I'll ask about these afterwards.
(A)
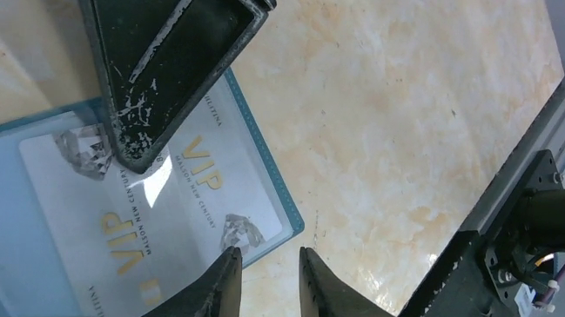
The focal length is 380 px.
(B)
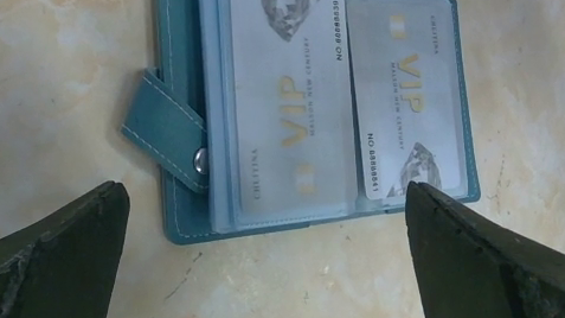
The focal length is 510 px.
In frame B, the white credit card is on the right.
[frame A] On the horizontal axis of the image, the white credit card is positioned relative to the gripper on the left.
